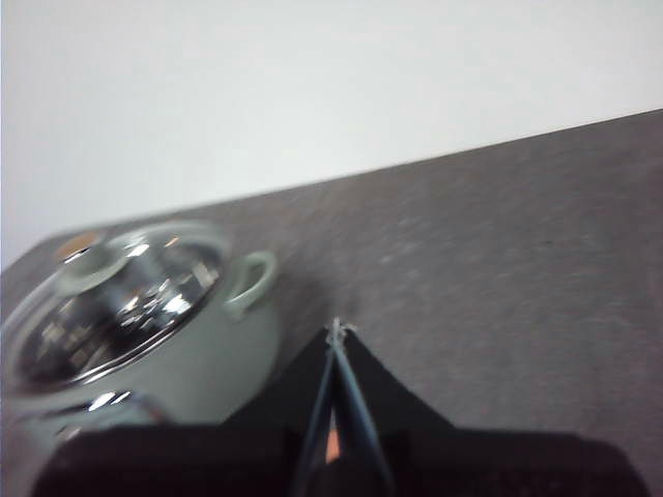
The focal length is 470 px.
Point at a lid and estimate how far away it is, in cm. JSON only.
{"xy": [118, 294], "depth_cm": 51.0}
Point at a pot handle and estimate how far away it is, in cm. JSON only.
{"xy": [242, 297], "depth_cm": 39.6}
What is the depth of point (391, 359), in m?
0.448
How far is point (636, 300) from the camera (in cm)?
41.4
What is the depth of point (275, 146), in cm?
81.5
